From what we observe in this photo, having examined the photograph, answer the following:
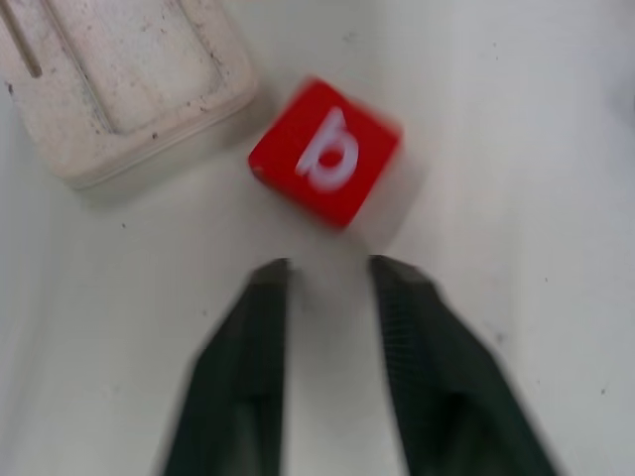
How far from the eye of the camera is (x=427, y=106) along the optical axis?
123 millimetres

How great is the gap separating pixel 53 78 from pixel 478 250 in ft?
0.43

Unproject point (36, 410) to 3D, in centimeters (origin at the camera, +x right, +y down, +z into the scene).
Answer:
(-7.9, 4.9, 11.1)

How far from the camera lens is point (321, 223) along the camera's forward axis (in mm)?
117

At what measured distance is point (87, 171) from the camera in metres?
0.11

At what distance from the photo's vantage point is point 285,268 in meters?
0.09

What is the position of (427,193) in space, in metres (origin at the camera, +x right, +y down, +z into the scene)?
(0.035, -0.014, 0.119)

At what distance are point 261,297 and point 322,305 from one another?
0.04 m

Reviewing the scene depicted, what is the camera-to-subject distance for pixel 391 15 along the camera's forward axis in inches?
5.01

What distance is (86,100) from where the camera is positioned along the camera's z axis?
11.0cm

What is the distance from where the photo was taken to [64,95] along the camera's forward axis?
0.359 feet

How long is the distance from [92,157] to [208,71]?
41mm

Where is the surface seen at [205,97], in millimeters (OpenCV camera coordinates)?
(-31, -41, 114)

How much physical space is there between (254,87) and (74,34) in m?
0.05

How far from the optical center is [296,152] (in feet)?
0.33

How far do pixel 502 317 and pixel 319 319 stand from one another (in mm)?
53

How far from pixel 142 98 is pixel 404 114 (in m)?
0.08

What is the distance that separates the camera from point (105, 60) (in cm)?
11.3
